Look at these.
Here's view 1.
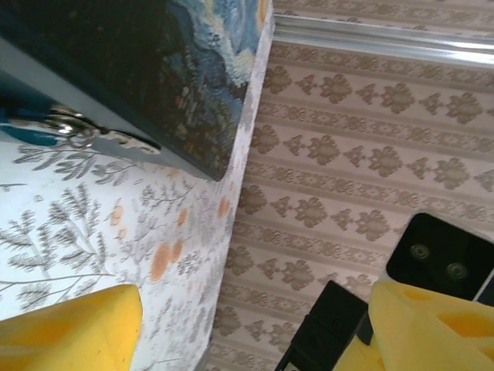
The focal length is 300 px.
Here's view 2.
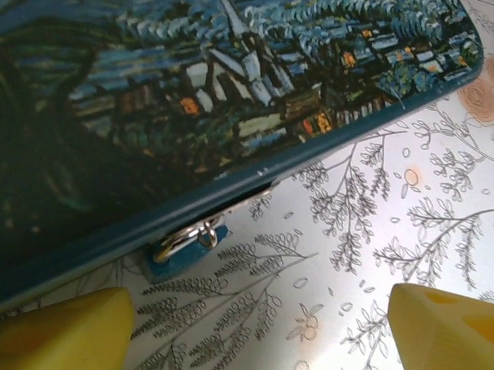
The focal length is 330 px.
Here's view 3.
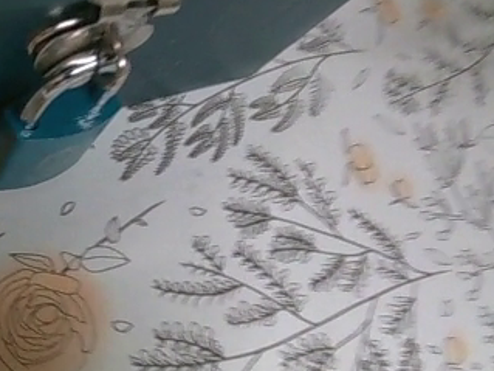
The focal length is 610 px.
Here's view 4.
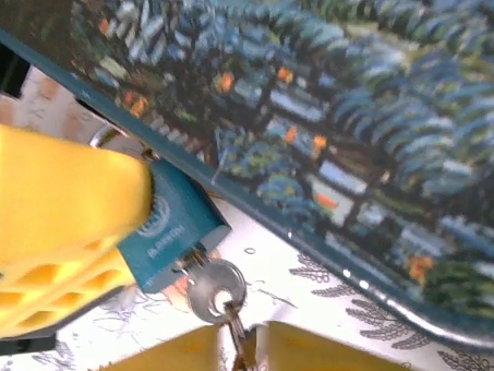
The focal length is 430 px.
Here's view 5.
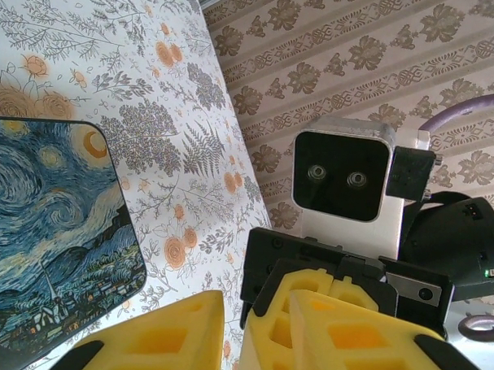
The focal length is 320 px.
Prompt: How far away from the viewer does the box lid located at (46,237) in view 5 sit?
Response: 18.0 centimeters

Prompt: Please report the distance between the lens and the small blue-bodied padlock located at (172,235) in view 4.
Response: 9.5 centimeters

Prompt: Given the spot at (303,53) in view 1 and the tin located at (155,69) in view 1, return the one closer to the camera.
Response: the tin located at (155,69) in view 1

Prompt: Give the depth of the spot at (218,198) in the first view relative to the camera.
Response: 47.4 centimeters

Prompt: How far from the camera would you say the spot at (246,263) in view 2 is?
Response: 12.3 centimeters

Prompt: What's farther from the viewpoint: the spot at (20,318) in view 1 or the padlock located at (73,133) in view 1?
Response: the padlock located at (73,133) in view 1

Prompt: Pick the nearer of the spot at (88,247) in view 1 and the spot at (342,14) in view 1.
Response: the spot at (88,247) in view 1

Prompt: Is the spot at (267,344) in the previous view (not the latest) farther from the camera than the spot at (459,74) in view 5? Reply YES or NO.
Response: NO

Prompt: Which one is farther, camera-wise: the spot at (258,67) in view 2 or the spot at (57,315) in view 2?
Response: the spot at (57,315) in view 2

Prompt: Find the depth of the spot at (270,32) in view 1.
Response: 60.8 centimeters

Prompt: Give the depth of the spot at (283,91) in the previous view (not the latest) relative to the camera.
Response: 6.4 centimeters

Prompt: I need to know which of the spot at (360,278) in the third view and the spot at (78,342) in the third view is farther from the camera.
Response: the spot at (360,278) in the third view

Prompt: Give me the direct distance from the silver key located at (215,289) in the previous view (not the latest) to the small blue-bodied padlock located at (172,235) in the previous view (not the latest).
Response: 1.6 centimeters

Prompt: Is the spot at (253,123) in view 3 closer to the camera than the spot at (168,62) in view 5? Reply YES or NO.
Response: YES

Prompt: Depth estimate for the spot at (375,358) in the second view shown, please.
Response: 13.2 centimeters

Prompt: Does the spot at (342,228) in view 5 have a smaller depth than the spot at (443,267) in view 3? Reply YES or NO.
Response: YES

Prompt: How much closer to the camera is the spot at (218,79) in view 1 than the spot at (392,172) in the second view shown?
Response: 3.6 centimeters

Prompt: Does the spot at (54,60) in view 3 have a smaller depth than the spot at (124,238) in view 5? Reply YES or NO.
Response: YES

